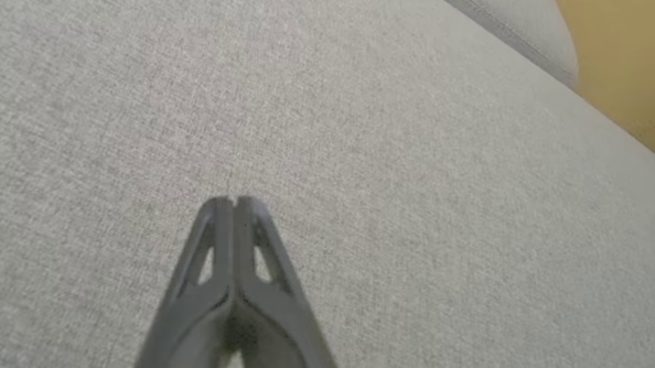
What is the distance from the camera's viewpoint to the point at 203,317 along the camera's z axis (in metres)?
0.07

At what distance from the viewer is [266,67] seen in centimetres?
23.2

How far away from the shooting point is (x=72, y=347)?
0.13 m

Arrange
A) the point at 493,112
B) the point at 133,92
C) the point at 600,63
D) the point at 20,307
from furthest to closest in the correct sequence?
1. the point at 600,63
2. the point at 493,112
3. the point at 133,92
4. the point at 20,307

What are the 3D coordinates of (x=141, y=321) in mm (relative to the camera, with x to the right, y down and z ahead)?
(-52, 39, 146)

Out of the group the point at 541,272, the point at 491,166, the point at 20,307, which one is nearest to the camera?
the point at 20,307

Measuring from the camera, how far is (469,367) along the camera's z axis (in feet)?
0.71

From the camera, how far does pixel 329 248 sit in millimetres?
200

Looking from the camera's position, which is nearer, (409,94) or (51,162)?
(51,162)

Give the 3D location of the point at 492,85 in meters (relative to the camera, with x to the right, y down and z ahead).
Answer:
(0.106, -0.065, 0.374)

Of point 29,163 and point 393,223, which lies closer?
point 29,163

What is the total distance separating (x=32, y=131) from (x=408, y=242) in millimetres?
149

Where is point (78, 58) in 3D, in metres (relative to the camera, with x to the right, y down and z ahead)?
(-0.085, -0.043, 0.173)

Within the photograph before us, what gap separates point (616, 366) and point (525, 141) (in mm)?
133

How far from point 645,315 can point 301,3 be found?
248 millimetres

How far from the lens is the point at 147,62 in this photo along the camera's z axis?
19.1 centimetres

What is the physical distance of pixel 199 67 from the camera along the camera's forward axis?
20.6 cm

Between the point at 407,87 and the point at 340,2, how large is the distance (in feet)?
0.21

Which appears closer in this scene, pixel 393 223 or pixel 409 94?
pixel 393 223

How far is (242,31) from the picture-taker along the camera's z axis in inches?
9.26

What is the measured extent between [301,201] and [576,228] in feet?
0.62

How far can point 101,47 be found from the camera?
181mm

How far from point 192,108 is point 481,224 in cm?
14.8
